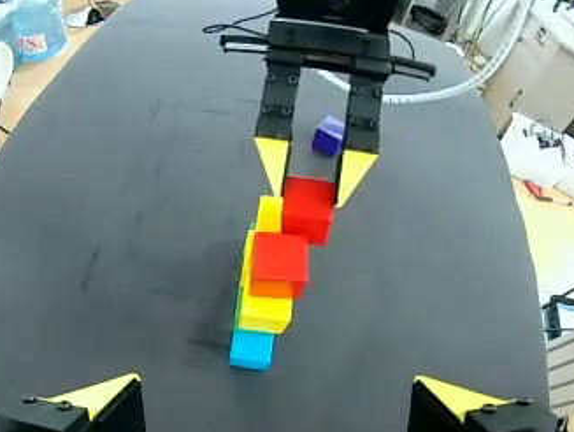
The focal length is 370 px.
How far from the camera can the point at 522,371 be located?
319 mm

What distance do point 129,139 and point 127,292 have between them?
0.184m

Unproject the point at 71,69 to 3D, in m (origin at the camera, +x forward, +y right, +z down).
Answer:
(0.446, -0.312, -0.223)

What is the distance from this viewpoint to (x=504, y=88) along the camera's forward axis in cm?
181.8

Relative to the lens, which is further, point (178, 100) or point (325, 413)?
point (178, 100)

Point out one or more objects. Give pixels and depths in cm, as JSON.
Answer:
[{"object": "purple cube", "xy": [329, 134], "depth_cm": 40.5}]

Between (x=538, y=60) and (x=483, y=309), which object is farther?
(x=538, y=60)

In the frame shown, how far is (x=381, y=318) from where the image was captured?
1.072 ft

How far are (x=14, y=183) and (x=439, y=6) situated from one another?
305.0 centimetres

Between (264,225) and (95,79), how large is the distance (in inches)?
14.40

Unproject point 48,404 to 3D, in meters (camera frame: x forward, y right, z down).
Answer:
(0.066, -0.057, 0.044)

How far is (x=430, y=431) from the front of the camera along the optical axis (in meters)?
0.080

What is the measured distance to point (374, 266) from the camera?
0.357m

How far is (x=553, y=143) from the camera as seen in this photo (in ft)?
5.471

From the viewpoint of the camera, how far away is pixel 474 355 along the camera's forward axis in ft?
1.053

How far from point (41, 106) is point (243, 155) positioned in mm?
287

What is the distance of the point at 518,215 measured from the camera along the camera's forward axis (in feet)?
1.470

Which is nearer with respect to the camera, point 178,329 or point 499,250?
point 178,329
